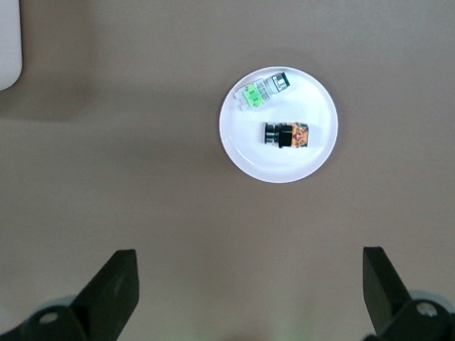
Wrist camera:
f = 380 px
How far sideways must you move the gripper to be aligned with the orange switch at <289, 136>? (Unit: mm)
Right: 36mm
The orange switch at <289, 136>: still ahead of the fingertips after they advance 600mm in the direction they face?
Nope
